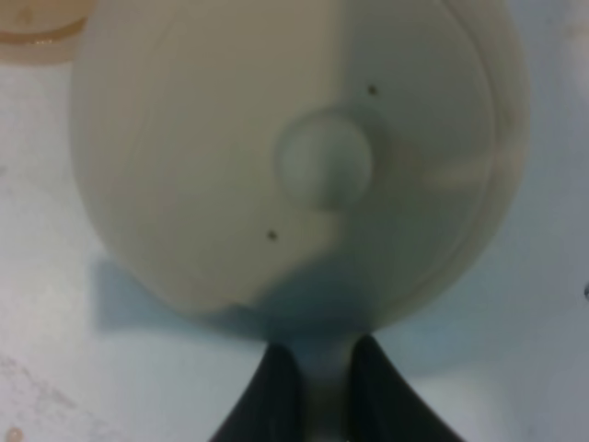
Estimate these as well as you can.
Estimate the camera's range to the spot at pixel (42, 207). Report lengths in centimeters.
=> 15 cm
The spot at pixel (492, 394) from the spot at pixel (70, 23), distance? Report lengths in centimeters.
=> 16 cm
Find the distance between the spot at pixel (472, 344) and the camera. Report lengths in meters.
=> 0.17 m
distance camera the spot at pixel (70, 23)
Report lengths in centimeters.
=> 14 cm
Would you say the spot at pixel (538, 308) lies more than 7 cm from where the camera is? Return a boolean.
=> True
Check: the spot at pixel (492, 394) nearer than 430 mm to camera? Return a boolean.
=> True
